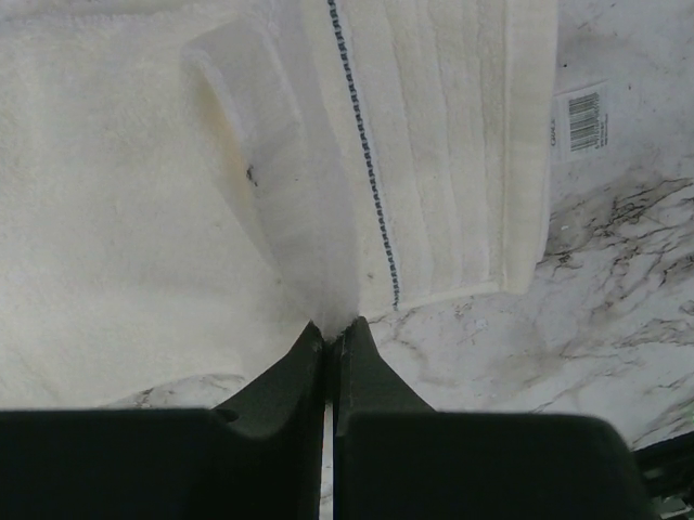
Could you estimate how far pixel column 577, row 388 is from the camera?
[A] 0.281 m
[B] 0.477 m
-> [A] 0.281 m
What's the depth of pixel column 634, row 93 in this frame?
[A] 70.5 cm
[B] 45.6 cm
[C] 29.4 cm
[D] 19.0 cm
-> [D] 19.0 cm
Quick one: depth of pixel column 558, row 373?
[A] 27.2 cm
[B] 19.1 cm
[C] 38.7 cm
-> [A] 27.2 cm
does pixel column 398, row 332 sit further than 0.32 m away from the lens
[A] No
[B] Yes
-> [A] No
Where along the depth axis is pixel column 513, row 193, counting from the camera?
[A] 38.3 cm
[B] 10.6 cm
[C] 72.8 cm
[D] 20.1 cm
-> [D] 20.1 cm
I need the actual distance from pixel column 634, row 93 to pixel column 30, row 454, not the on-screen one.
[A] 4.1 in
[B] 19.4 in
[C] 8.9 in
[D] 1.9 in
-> [C] 8.9 in
